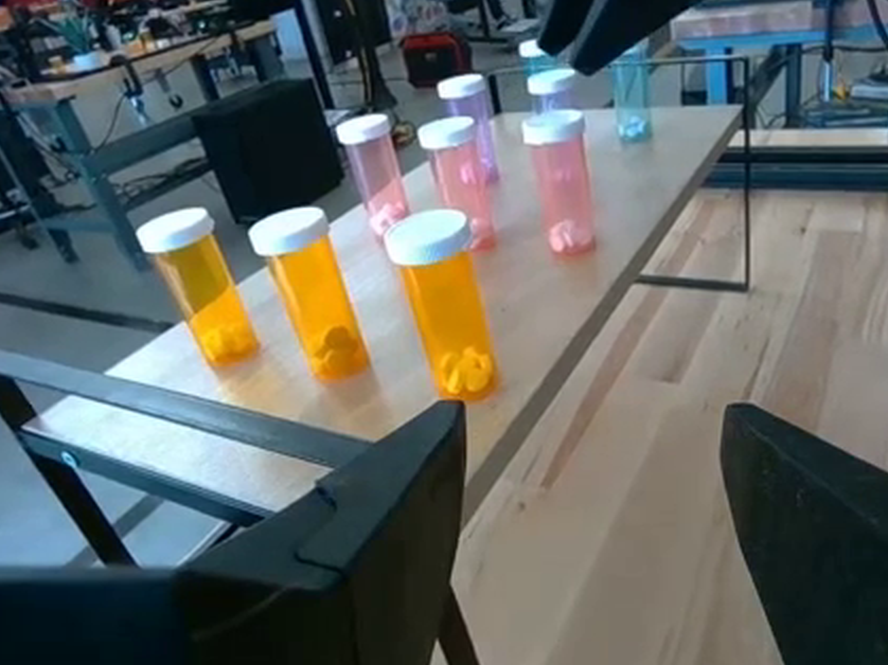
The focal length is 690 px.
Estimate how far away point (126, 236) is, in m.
2.883
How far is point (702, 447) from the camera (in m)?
0.410
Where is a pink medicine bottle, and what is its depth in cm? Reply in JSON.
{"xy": [463, 90], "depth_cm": 40.2}
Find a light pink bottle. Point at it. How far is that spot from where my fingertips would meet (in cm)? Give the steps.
Where the fingertips would meet: pixel (608, 437), depth ≈ 11.0 cm
Light pink bottle: pixel (448, 138), depth ≈ 32.5 cm
Forward = object depth - fingertip depth = 32.5 - 11.0 = 21.5 cm
Right of the fingertips ≈ -5.6 cm
Down from the fingertips ≈ -10.4 cm
Straight-line distance = √(forward² + right² + down²) = √(21.5² + (-5.6)² + (-10.4)²) = 24.5 cm
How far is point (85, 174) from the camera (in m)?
2.709
